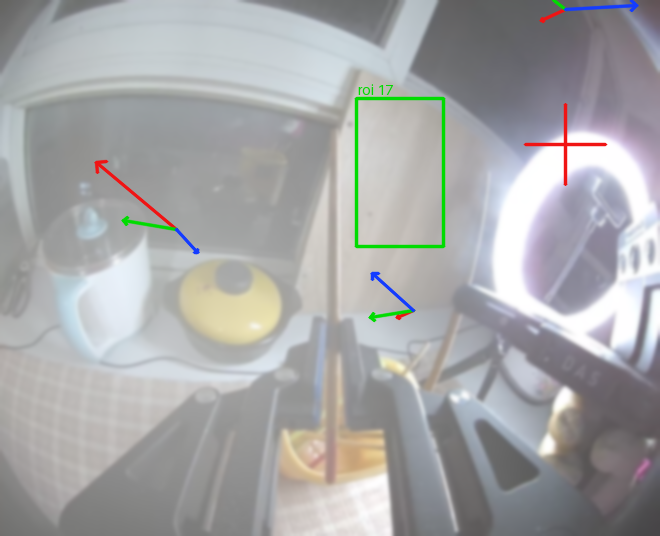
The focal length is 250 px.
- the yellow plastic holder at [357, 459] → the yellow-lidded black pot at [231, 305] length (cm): 25.5
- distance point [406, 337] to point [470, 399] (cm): 47.0
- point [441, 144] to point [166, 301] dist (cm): 48.3
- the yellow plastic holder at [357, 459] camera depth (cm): 24.9
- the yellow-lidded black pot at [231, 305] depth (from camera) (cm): 29.1
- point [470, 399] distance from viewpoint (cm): 6.0
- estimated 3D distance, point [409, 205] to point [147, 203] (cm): 46.6
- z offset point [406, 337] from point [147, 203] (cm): 13.9
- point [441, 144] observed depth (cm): 37.2
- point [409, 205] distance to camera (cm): 41.5
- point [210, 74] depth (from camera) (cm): 22.9
